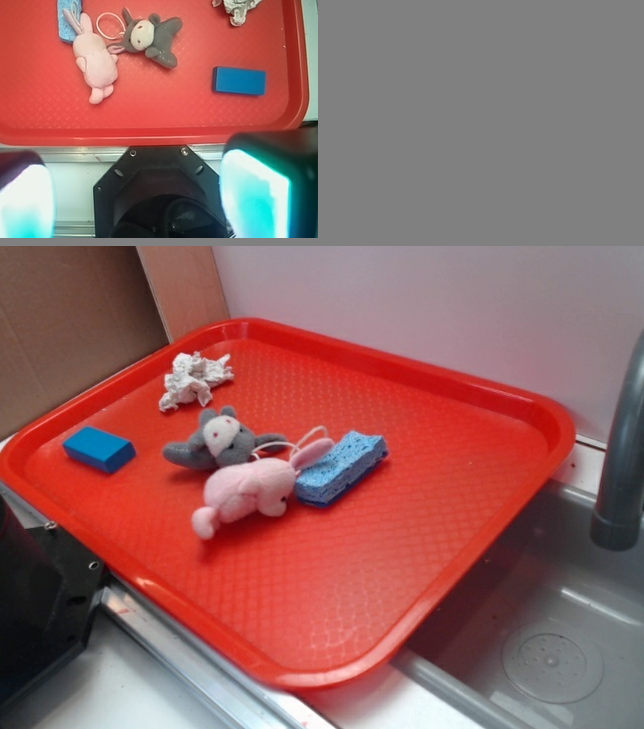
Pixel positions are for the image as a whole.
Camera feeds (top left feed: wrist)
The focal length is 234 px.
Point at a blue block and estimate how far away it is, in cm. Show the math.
Location: (238, 80)
Edges: (213, 79), (265, 83)
Size in pixels = sqrt((265 - 213)**2 + (83 - 79)**2) = 52 px
True size ~ 6.6 cm
Depth = focal length * true size / size in pixels = 234 * 6.6 / 52 = 29.7 cm
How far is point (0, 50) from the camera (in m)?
0.288
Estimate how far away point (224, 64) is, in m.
0.291
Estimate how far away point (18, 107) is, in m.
0.284
